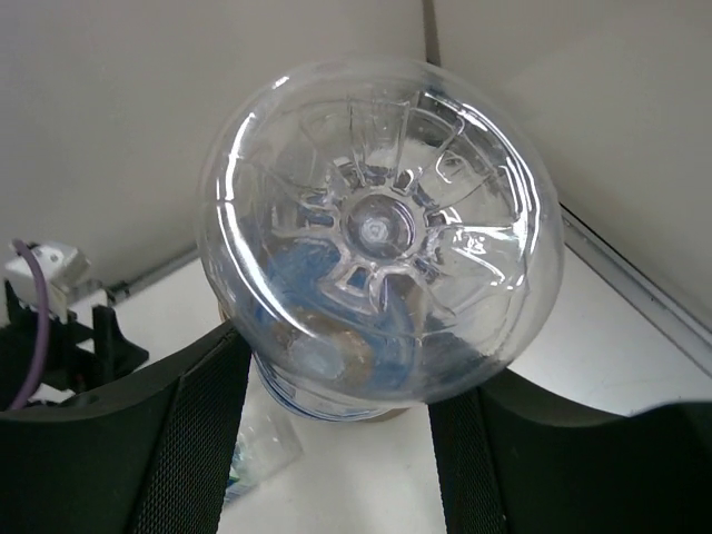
what is distance of pixel <99, 269> to the camera
[m] Format: JSON -> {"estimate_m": 0.816}
what is distance of pixel <136, 59> to the camera
[m] Format: JSON -> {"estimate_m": 0.586}
what is distance of pixel <376, 483> to the camera
[m] Format: JSON -> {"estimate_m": 0.518}
what is distance of pixel <75, 345> to the camera
[m] Format: JSON -> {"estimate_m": 0.433}
what is distance of pixel <196, 250> to the camera
[m] Format: JSON -> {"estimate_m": 0.851}
what is distance of pixel <565, 194> to the camera
[m] Format: JSON -> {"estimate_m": 0.644}
